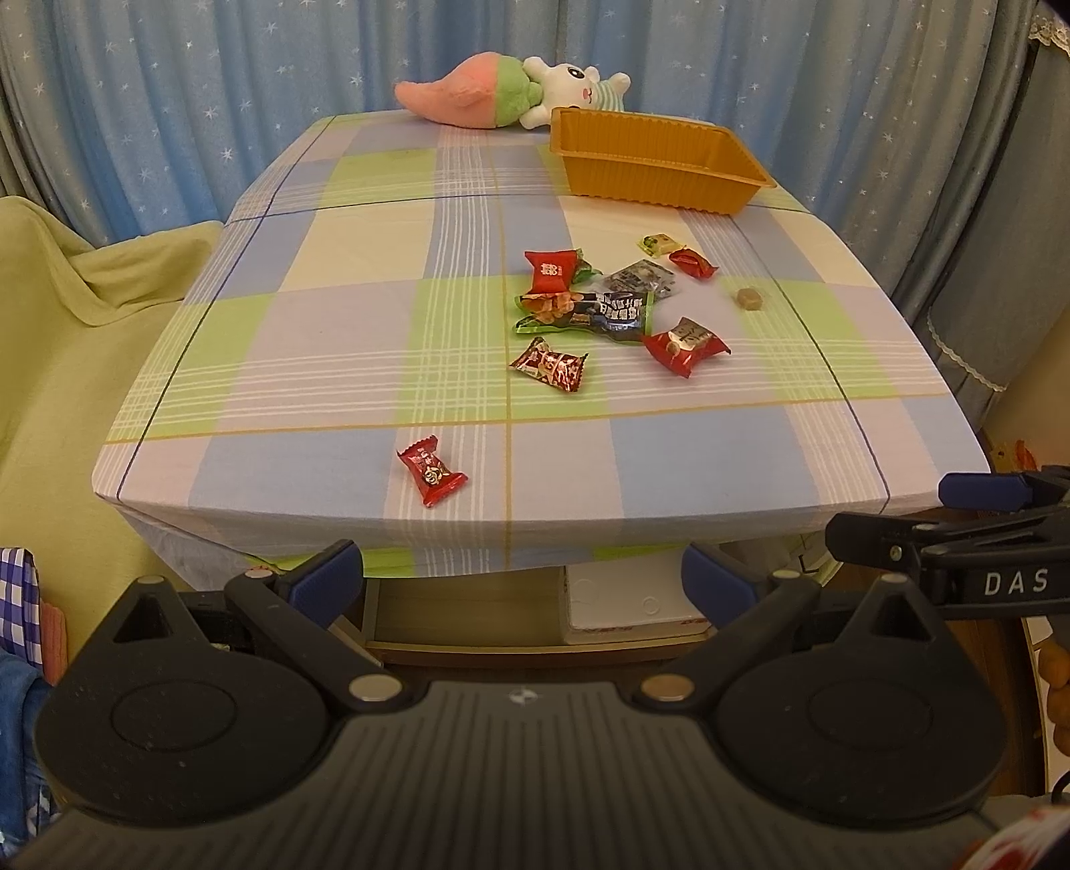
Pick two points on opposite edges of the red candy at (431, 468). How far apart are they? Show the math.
Actual size: about 3.8 cm
Edge pixels: (416, 442), (447, 494)
Apparent size = sqrt((447 - 416)^2 + (494 - 442)^2) = 61 px
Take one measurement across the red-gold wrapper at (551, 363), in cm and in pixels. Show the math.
Actual size: about 4.8 cm
Edge pixels: (522, 352), (581, 375)
Apparent size = sqrt((581 - 522)^2 + (375 - 352)^2) = 63 px
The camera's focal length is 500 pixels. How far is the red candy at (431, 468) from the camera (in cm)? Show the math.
Depth = focal length * actual size / apparent size = 500 * 3.8 / 61 = 31.1 cm
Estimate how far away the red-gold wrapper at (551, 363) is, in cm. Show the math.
Depth = focal length * actual size / apparent size = 500 * 4.8 / 63 = 38.1 cm
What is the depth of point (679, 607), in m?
0.727
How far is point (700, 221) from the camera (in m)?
0.550
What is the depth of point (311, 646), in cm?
6.9
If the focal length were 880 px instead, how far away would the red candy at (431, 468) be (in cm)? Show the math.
Depth = focal length * actual size / apparent size = 880 * 3.8 / 61 = 54.8 cm
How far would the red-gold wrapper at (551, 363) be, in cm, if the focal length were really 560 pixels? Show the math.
Depth = focal length * actual size / apparent size = 560 * 4.8 / 63 = 42.7 cm
